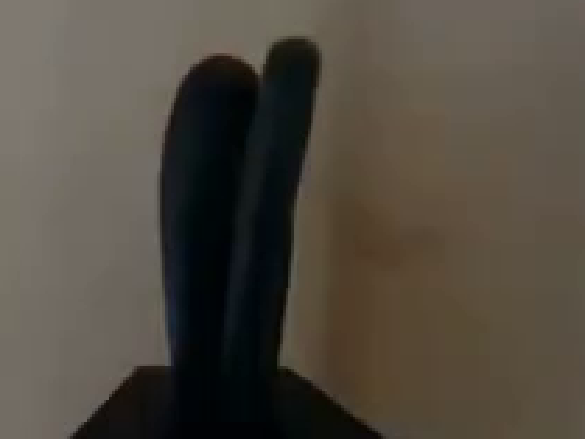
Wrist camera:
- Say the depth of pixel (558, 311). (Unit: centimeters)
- 13.0 cm
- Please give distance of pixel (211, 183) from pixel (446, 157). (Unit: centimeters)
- 4.4 cm
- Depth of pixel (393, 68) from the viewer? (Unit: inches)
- 5.0 in
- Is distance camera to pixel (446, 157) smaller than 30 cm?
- Yes
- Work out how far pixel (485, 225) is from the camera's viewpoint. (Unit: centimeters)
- 13.0 cm
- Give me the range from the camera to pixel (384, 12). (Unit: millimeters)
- 127 mm
